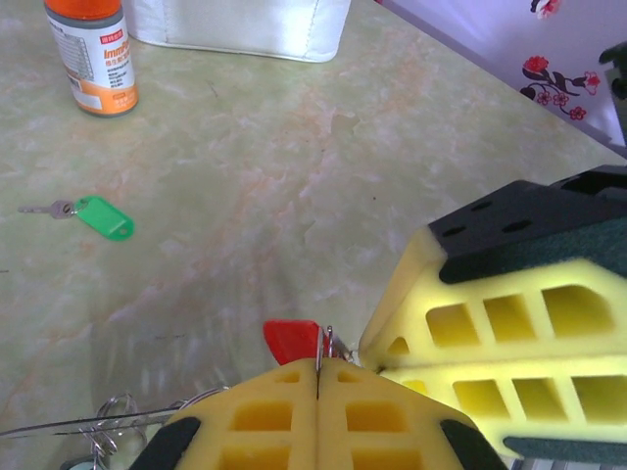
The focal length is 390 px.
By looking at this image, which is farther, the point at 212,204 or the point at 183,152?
the point at 183,152

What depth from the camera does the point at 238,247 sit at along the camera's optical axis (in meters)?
0.30

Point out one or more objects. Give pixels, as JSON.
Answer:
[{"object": "red plastic tag", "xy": [292, 340]}, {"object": "thin dark-grey wire keyring", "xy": [61, 424]}]

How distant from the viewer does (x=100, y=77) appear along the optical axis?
0.31 metres

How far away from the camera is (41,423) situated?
21.0 cm

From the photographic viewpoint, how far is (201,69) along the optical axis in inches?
16.27

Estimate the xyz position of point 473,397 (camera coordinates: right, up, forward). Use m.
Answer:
(0.039, -0.039, 0.092)

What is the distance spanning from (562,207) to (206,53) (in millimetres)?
441

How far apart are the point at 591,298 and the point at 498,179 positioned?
1.284 feet

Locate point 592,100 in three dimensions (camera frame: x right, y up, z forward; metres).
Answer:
(0.397, 0.191, 0.542)

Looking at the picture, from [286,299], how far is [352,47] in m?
0.38

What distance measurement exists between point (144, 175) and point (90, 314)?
0.405 feet

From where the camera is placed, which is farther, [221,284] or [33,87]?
[33,87]

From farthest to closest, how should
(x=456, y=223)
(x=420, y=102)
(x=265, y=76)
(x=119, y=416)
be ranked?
1. (x=420, y=102)
2. (x=265, y=76)
3. (x=119, y=416)
4. (x=456, y=223)

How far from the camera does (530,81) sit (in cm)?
58.0

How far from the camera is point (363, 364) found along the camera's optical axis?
0.10 metres

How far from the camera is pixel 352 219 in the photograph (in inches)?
13.53

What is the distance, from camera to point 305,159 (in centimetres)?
37.2
